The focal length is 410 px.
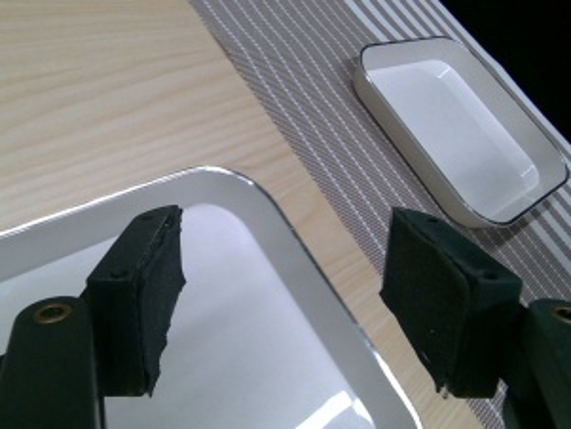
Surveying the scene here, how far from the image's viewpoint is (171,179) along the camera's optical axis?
16.1 cm

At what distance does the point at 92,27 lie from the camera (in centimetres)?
21.5

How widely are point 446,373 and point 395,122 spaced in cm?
22.3

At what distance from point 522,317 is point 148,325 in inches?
2.55

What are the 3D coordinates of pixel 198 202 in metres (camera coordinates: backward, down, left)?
(-0.181, -0.005, 0.039)

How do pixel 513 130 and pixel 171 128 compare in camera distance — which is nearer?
pixel 171 128

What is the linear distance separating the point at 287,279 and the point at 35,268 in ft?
0.328

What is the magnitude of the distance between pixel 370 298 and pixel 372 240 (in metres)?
0.035

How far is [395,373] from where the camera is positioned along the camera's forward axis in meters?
0.196

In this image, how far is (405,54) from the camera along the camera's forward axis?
33.8cm

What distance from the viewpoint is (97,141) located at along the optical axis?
0.604ft

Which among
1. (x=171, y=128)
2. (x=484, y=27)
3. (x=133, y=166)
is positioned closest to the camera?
(x=133, y=166)

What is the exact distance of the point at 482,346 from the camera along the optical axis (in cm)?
7.4

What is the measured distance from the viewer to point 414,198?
26.6 cm

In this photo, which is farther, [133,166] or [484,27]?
[484,27]

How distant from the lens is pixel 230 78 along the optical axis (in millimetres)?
244

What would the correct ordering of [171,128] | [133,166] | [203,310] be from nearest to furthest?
[203,310] < [133,166] < [171,128]

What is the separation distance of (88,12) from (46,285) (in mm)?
160

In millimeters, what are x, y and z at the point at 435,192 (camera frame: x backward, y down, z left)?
(-272, -14, -95)

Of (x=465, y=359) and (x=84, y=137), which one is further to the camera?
(x=84, y=137)

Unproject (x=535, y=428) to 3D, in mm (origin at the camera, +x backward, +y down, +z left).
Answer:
(-65, 32, -38)

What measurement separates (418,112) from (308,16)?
11.1 cm

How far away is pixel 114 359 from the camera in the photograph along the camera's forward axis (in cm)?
7.0
